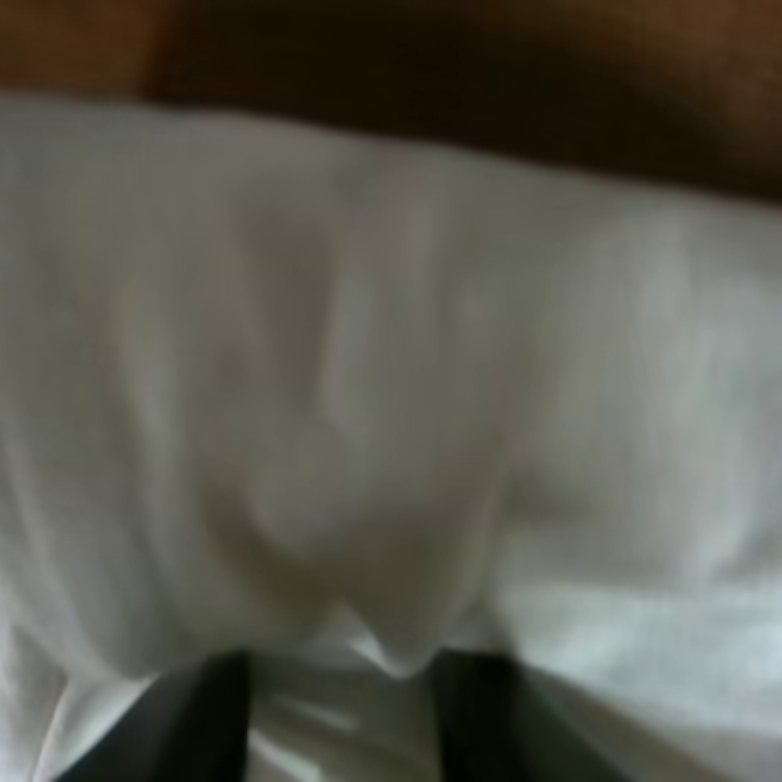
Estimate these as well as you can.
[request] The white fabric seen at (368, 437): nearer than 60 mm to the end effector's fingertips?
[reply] yes
